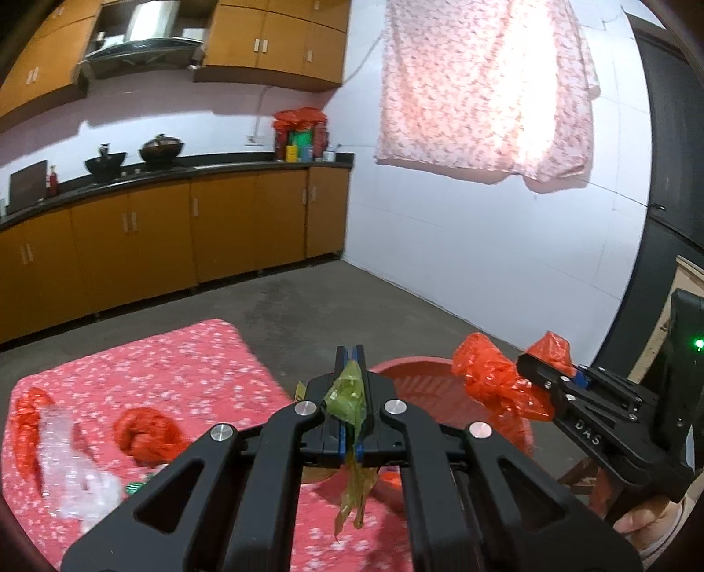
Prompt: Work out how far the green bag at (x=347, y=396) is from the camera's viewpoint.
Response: 0.3 feet

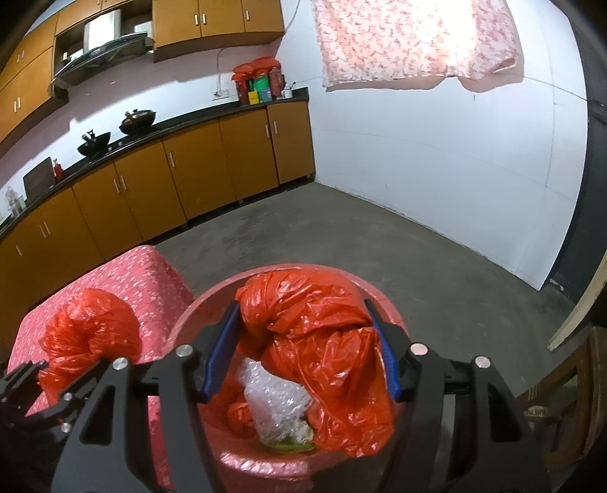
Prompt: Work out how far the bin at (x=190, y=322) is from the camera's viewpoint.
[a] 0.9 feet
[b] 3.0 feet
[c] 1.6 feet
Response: a

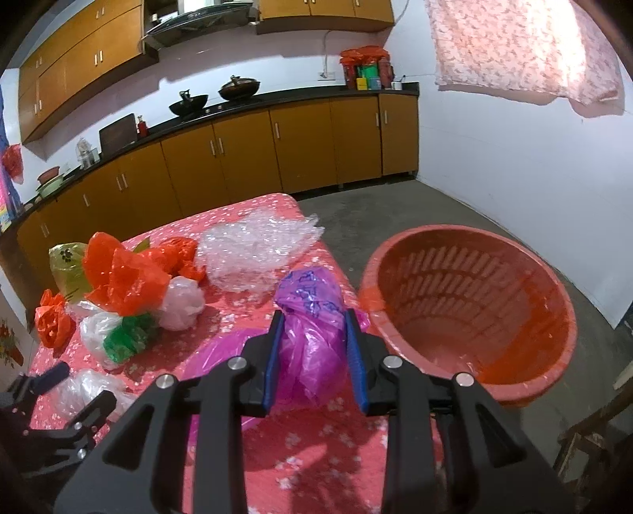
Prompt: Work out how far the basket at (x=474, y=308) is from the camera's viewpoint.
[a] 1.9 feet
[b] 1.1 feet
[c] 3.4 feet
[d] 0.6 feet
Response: b

